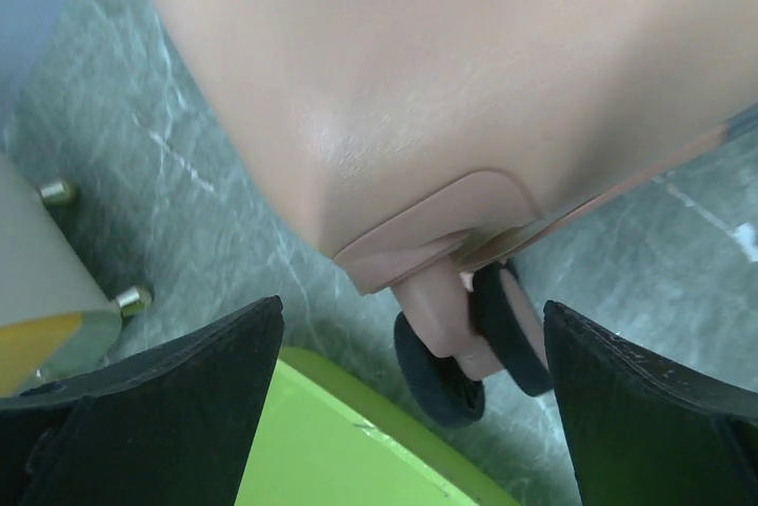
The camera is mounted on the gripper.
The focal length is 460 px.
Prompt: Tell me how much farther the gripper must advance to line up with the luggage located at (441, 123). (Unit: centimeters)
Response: 3.3

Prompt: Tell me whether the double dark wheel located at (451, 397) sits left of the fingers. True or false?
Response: False

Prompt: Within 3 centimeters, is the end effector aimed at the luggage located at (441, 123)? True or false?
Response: False

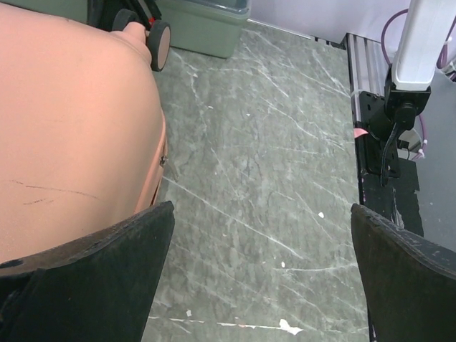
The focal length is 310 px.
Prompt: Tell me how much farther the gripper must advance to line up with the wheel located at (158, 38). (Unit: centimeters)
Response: 22.8

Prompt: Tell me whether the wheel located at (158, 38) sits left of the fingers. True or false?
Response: True

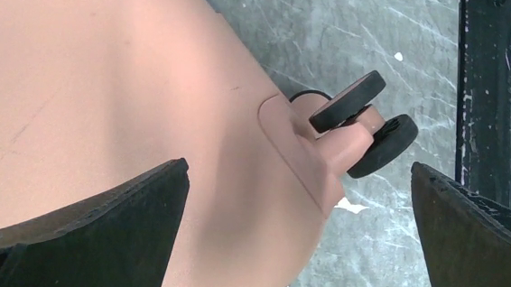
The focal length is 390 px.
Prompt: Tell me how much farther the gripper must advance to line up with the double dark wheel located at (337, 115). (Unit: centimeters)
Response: 6.8

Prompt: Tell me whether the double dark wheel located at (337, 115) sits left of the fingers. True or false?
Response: False

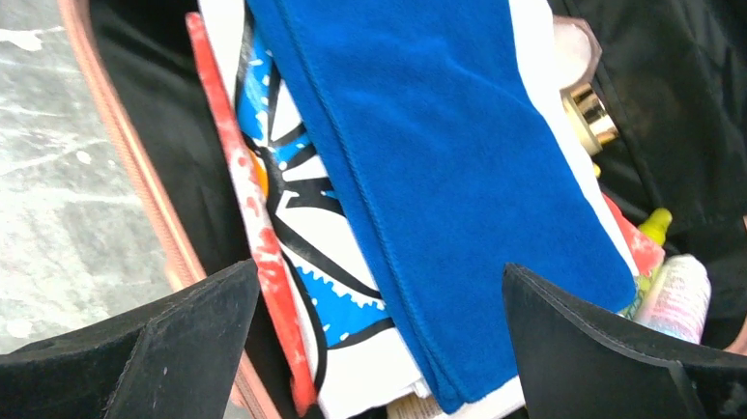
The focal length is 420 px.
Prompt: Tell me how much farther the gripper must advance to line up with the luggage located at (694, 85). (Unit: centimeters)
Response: 21.7

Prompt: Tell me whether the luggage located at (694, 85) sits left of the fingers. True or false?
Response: False

